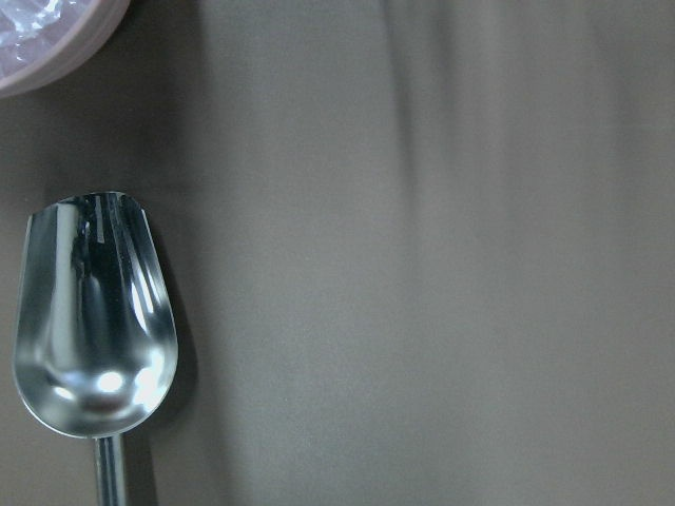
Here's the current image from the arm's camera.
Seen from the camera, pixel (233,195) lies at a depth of 12.5 in.
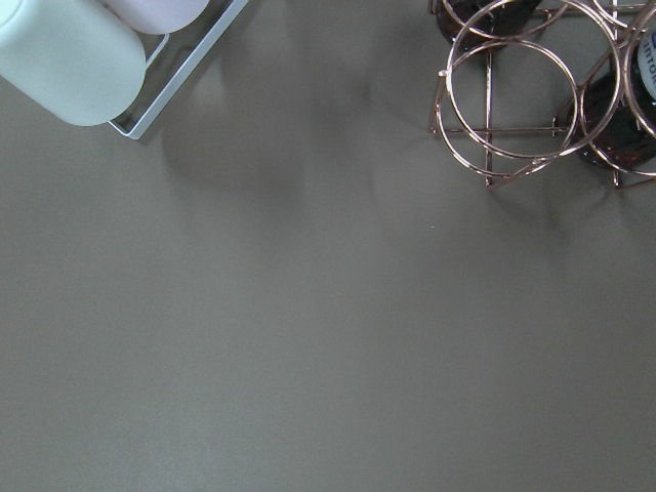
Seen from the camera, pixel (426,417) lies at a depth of 14.3 in.
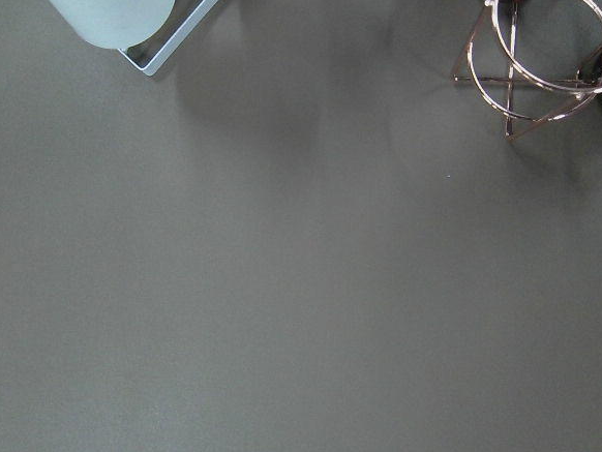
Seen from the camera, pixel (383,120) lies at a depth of 14.8 in.
